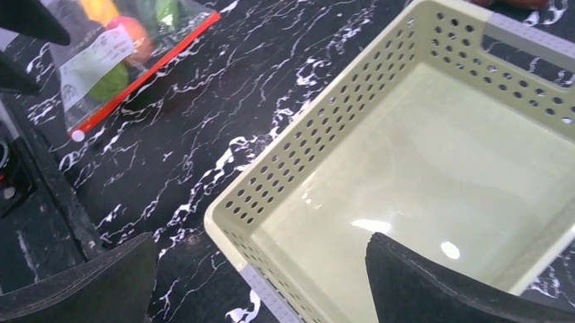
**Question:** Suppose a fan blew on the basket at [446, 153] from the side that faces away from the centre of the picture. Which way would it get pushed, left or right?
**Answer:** left

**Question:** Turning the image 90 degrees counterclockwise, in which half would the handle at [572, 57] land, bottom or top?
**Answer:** top

